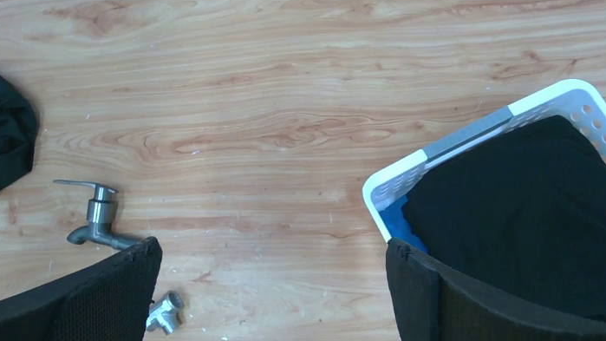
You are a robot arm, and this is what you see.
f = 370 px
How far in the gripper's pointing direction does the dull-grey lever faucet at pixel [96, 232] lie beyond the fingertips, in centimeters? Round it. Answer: 17 cm.
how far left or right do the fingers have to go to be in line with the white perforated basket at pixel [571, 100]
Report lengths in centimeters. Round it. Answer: 24 cm to the right.
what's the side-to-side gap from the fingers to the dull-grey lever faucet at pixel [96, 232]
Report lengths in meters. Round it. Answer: 0.22 m to the left.
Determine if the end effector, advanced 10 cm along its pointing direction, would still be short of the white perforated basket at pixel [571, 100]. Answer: Yes.
